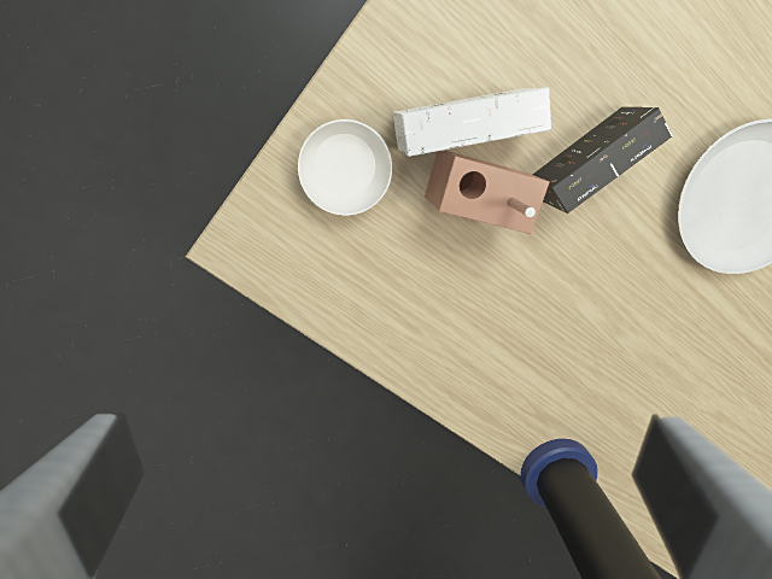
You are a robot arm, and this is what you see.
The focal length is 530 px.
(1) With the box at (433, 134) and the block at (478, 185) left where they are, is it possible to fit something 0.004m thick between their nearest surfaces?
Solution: Yep
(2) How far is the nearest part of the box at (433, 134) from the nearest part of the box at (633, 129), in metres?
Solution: Roughly 0.044m
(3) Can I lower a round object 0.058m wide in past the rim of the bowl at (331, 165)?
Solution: Yep
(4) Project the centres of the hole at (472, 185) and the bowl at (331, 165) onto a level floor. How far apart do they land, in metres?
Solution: Roughly 0.106m
